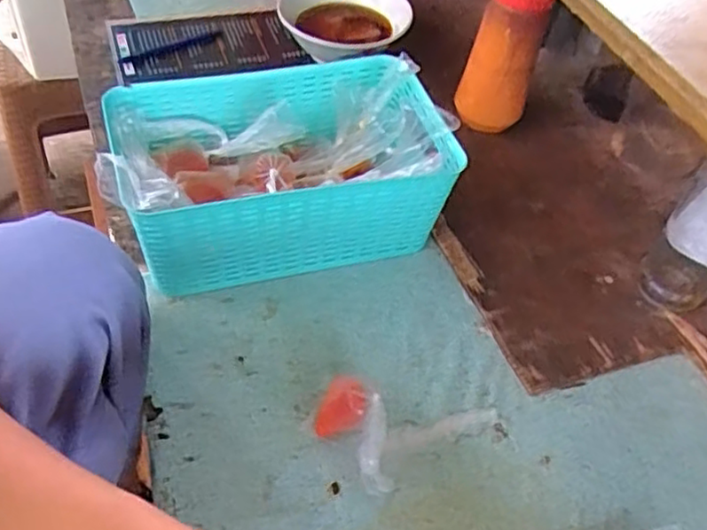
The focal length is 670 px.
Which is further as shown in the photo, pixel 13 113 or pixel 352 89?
pixel 13 113

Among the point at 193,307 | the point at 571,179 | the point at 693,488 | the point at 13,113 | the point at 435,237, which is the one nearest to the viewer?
the point at 693,488

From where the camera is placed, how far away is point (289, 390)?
52.6 centimetres

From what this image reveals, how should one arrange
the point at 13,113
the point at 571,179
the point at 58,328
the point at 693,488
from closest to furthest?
the point at 58,328 < the point at 693,488 < the point at 571,179 < the point at 13,113

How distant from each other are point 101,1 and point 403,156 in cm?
55.8

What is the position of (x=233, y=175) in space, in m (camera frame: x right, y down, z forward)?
(-0.111, -0.082, 0.614)

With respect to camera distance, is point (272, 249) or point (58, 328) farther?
point (272, 249)

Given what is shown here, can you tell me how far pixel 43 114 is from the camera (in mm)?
1296

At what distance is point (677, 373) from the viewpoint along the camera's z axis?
56.4 centimetres

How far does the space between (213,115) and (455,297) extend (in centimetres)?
28.0

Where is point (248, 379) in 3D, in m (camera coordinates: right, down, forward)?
(-0.084, 0.092, 0.533)

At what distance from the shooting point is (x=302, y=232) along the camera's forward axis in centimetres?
56.2

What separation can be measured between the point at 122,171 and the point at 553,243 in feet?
1.324

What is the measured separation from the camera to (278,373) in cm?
53.6

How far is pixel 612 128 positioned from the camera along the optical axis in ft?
2.553

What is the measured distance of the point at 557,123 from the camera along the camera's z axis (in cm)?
78.9

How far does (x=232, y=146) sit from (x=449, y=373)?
0.915 feet

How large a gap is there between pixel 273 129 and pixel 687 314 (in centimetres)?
40.2

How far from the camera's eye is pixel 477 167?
2.341 ft

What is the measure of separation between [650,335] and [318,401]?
0.972ft

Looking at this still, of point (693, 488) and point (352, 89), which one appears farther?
point (352, 89)

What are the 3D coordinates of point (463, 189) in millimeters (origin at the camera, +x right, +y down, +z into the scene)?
(111, -77, 683)

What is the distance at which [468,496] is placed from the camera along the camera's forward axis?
484 mm
